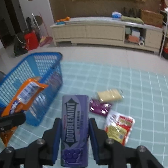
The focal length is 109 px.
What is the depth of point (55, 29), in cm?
148.7
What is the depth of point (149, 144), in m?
0.23
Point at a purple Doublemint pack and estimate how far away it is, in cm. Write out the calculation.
Pixel: (75, 128)
Opposite edges: (61, 131), (88, 131)
Apparent size = 88 - 61 = 27 px
Actual size: about 2.6 cm
Depth = focal length * actual size / apparent size = 109 * 2.6 / 27 = 10.5 cm
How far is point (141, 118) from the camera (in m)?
0.29
